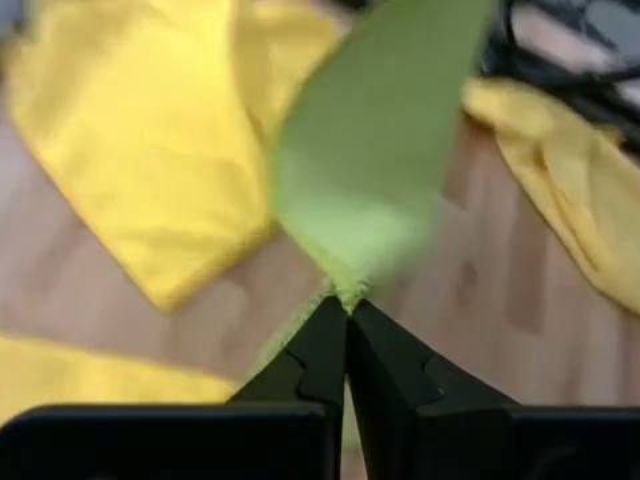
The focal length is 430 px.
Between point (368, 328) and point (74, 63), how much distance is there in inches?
16.33

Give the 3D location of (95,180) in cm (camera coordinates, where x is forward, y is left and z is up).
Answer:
(34.7, 18.3, 4.8)

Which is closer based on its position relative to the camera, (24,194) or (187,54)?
(24,194)

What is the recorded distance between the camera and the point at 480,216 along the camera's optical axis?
0.443 meters

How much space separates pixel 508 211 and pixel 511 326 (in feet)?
0.413

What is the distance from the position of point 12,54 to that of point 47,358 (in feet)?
0.915

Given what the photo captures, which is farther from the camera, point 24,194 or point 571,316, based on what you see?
point 571,316

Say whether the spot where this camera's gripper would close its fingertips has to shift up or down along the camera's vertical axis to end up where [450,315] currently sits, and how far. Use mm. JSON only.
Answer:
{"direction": "down", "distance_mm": 47}

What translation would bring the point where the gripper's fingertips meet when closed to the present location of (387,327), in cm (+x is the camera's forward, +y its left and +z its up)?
(-2.4, -0.5, 0.3)

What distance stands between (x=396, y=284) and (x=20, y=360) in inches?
11.15

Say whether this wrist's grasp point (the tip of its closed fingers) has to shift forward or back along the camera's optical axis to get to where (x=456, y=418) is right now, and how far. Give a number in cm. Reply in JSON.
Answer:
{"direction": "back", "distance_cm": 6.3}

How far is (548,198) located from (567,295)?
0.108 metres

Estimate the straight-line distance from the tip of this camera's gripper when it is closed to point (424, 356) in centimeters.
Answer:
3.8

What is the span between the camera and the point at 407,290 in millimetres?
385

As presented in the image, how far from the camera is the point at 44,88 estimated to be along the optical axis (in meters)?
0.368

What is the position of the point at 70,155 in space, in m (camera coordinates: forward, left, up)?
(0.349, 0.205, 0.069)

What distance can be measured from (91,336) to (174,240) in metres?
0.093

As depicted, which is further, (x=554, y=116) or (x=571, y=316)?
(x=554, y=116)

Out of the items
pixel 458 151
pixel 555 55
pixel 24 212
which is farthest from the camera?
pixel 555 55

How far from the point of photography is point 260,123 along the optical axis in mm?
399

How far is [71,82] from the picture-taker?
37.5 centimetres

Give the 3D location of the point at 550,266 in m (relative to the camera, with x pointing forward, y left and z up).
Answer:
(0.442, -0.235, -0.027)

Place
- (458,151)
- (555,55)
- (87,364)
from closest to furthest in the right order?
(87,364) < (458,151) < (555,55)

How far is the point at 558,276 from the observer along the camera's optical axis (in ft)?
1.443

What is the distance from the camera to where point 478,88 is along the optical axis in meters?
0.495

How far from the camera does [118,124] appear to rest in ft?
1.214

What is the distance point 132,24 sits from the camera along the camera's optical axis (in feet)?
1.340
